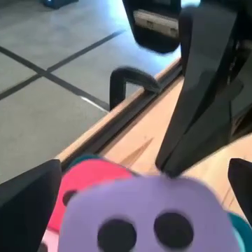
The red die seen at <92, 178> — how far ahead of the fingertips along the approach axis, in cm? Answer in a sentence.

Depth-wise, along the approach, the red die seen at <92, 178> lies in front of the fingers by 8.5 centimetres.

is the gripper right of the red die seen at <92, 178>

yes

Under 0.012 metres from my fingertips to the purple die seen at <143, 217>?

no

